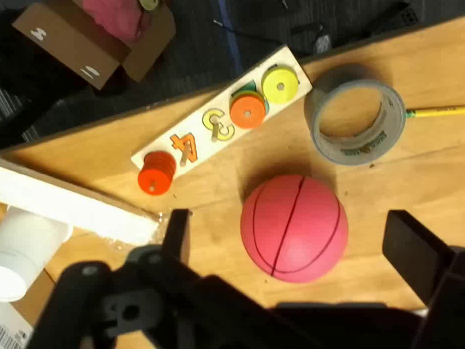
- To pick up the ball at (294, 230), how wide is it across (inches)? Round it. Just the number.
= 4
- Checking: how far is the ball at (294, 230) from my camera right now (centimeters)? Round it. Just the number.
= 36
